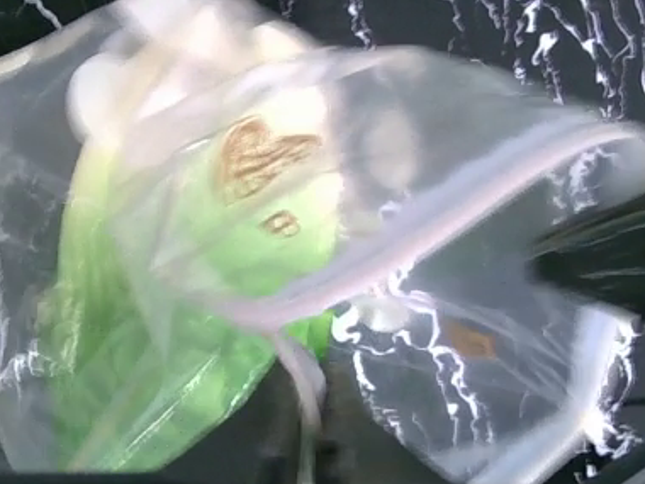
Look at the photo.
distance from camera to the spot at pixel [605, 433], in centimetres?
around 44.8 cm
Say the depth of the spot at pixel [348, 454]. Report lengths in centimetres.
around 8.9 cm
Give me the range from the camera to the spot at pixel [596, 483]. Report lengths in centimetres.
around 44.9 cm
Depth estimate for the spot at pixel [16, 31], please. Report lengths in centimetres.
around 27.0 cm
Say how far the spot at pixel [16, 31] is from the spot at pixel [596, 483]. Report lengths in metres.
around 0.441 m
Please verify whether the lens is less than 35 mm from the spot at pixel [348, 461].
no
